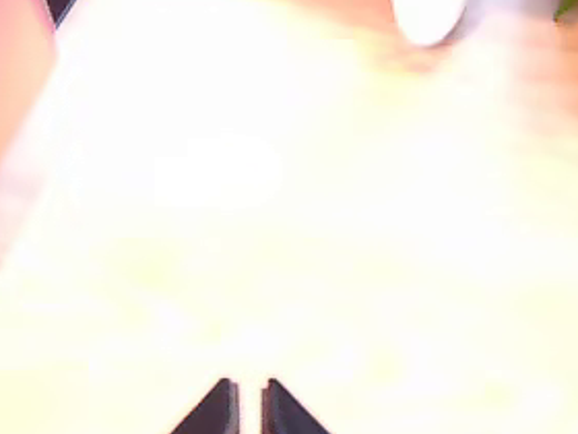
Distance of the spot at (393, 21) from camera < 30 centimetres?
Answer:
No
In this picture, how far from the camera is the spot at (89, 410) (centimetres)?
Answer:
Close to 33.8 centimetres.
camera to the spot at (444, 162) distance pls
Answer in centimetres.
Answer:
Estimated at 39.5 centimetres.
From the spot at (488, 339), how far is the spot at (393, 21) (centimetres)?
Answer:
Just about 16.5 centimetres.
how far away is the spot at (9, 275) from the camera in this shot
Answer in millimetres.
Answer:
I'd estimate 370 millimetres.
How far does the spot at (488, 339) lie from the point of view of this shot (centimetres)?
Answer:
I'd say 35.0 centimetres.
